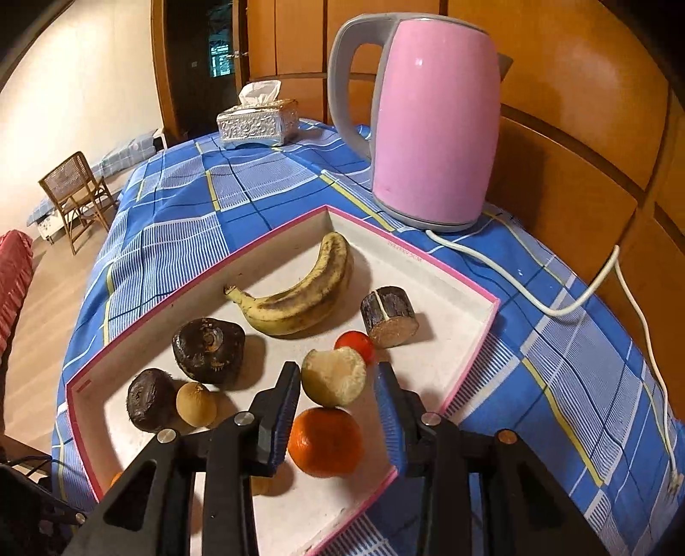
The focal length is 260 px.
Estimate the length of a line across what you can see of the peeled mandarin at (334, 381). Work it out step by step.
True span ≈ 2.7 cm
Opposite edges: (332, 349), (336, 407)
Span in pixels = √((336 − 332)² + (407 − 349)²) = 58 px
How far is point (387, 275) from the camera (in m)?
0.227
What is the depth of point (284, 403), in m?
0.086
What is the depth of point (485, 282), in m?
0.224
